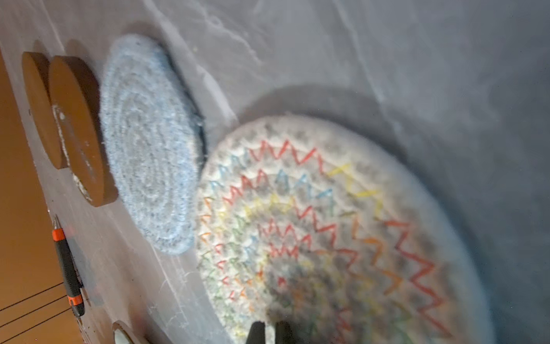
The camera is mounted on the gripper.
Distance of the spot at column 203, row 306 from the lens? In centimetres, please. Around 15 centimetres.
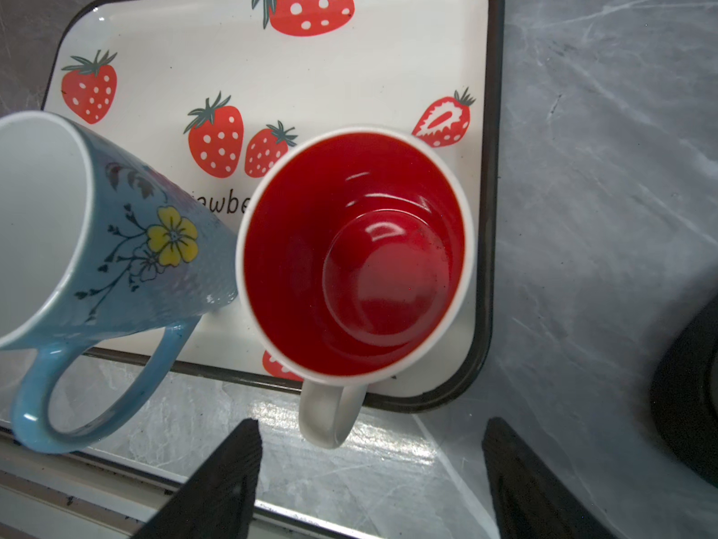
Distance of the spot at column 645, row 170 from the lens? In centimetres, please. Around 15 centimetres.
